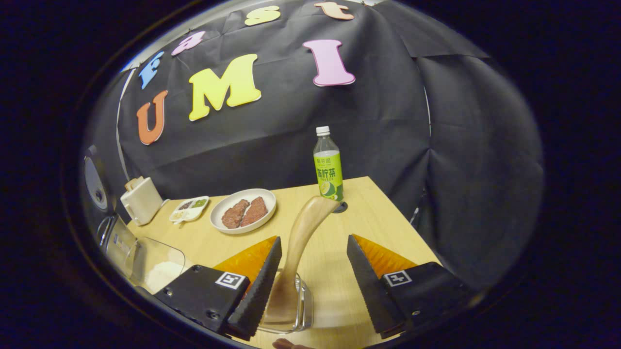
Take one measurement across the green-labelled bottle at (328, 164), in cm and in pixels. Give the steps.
Real size ≈ 5.8 cm
Edge pixels: (315, 166), (340, 163)
Size in the image = √((340 − 315)² + (166 − 163)²) = 25 px
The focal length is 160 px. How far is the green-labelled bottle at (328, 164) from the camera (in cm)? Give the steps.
Depth = focal length × real size / size in the image = 160 × 5.8 / 25 = 37.1 cm
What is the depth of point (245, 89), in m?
0.483
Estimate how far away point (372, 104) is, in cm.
53.4
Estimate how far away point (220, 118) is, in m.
0.513
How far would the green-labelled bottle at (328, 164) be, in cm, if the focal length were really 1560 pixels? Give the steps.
Depth = focal length × real size / size in the image = 1560 × 5.8 / 25 = 361.9 cm
